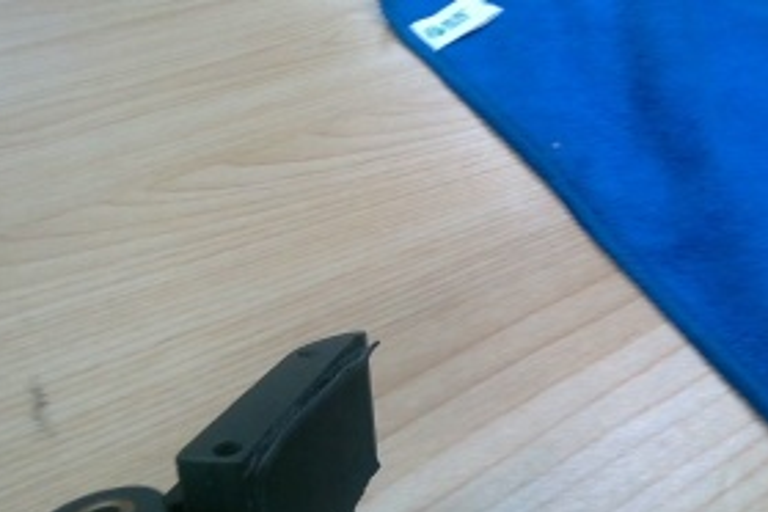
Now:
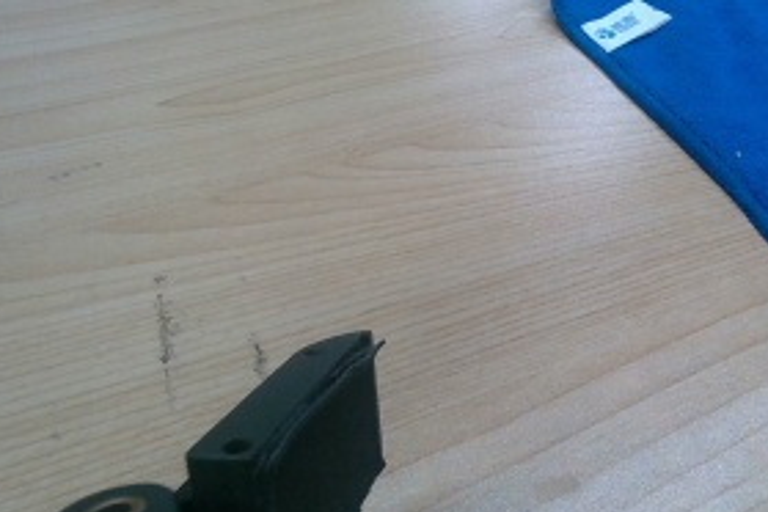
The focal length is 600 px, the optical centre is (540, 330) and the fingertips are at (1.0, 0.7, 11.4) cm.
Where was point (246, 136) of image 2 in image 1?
[43, 166]
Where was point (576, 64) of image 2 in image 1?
[403, 65]
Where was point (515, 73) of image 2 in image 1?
[339, 79]
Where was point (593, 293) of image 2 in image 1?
[426, 288]
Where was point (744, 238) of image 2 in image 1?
[561, 229]
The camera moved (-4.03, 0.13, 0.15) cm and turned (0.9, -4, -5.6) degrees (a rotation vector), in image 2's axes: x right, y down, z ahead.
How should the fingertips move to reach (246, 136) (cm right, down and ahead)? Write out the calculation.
In image 1: (43, 166)
Lens distortion: small
With the camera's turn undone = (43, 166) rotated by (-0.9, 4, 5.6) degrees = (128, 141)
Parallax in x = 128 - 246 = -118 px
Pixels from centre = 128 - 540 = -412 px
Depth = (focal length × move right - pixels from centre × move ahead) / parallax = (600 × (-4.03) - (-412) × 0.15) / (-118) = (-2418 - (-61.8)) / (-118) = -2356.2 / (-118) = 20.0 cm
Right of the camera = (x - centre x) × depth / focal length = (246 - 540) × 20.0 / 600 = -9.8 cm
Down from the camera = (y - centre y) × depth / focal length = (136 - 330) × 20.0 / 600 = -6.5 cm
From the fingertips = (right, down, depth) - fingertips = (-9.8, -6.5, 20.0) - (1.0, 0.7, 11.4) = (-10.8, -7.2, 8.6) cm
Is that point where the fingertips would close? no
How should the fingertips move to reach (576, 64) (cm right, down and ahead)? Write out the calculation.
In image 1: (403, 65)
Lens distortion: small
With the camera's turn undone = (403, 65) rotated by (-0.9, 4, 5.6) degrees = (473, 69)
Parallax in x = 473 - 576 = -103 px
Pixels from centre = 473 - 540 = -67 px
Depth = (focal length × move right - pixels from centre × move ahead) / parallax = (600 × (-4.03) - (-67) × 0.15) / (-103) = (-2418 - (-10.05)) / (-103) = -2407.95 / (-103) = 23.4 cm
Right of the camera = (x - centre x) × depth / focal length = (576 - 540) × 23.4 / 600 = 1.4 cm
Down from the camera = (y - centre y) × depth / focal length = (64 - 330) × 23.4 / 600 = -10.4 cm
From the fingertips = (right, down, depth) - fingertips = (1.4, -10.4, 23.4) - (1.0, 0.7, 11.4) = (0.4, -11.1, 12.0) cm
Is that point where the fingertips would close? no
